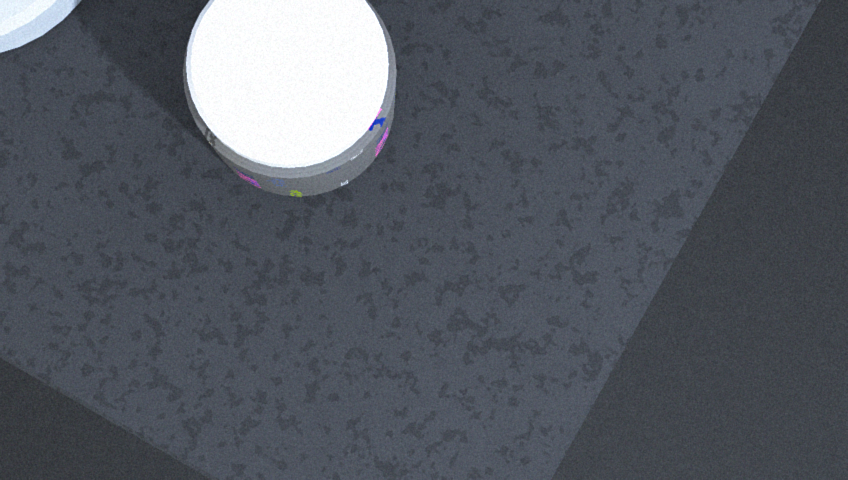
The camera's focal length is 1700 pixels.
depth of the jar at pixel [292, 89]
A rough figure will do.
roughly 62 centimetres
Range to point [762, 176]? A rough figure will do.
roughly 137 centimetres
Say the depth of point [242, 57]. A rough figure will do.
roughly 62 centimetres
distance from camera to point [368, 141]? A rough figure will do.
roughly 64 centimetres
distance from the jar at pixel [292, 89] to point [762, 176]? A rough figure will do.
roughly 82 centimetres
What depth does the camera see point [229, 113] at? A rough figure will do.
roughly 61 centimetres
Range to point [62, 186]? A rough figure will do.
roughly 71 centimetres
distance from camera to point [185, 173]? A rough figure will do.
roughly 71 centimetres
